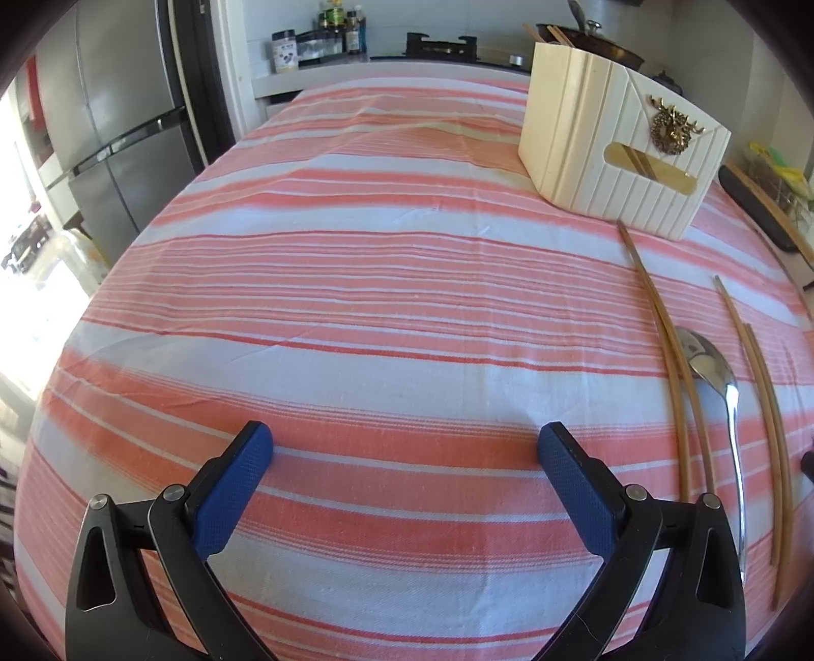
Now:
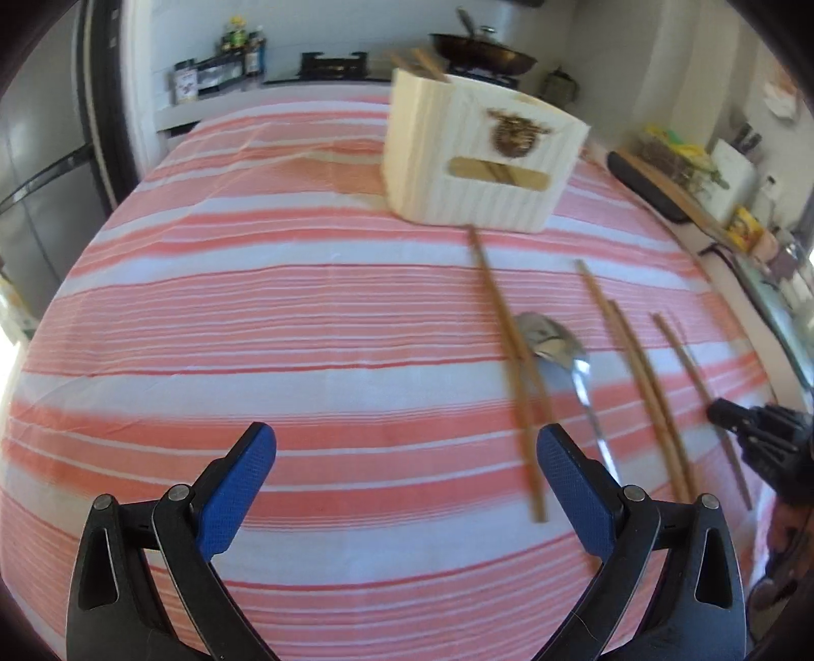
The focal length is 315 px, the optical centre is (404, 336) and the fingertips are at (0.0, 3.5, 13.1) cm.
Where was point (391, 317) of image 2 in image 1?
[554, 310]
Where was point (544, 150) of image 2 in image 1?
[694, 151]
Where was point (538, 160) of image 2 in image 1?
[688, 161]
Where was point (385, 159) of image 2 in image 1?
[523, 138]
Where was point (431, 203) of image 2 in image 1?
[585, 190]
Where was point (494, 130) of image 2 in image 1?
[653, 121]
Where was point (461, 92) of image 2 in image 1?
[623, 73]
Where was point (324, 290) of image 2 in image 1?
[475, 267]
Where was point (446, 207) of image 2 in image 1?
[598, 197]
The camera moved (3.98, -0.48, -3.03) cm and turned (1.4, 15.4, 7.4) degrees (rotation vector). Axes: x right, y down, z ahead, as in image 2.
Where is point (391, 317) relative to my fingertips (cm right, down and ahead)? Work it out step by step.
In image 1: (554, 310)
Lens distortion: too large to triangulate
Depth by eye ≈ 18.7 cm
Right of the camera = (x − centre x) × depth / focal length = (391 − 404) × 18.7 / 315 = -0.8 cm
Down from the camera = (y − centre y) × depth / focal length = (317 − 336) × 18.7 / 315 = -1.1 cm
Offset = (right, down, depth) − fingertips = (-0.8, -1.1, 18.7) − (0.0, 3.5, 13.1) = (-0.8, -4.6, 5.6) cm
Between the fingers? no
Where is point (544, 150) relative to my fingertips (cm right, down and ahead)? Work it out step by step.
In image 1: (694, 151)
Lens distortion: too large to triangulate
Depth by eye ≈ 20.3 cm
Right of the camera ≈ 11.3 cm
Down from the camera ≈ -15.1 cm
Offset = (right, down, depth) − fingertips = (11.3, -15.1, 20.3) − (0.0, 3.5, 13.1) = (11.3, -18.6, 7.2) cm
Between the fingers? no
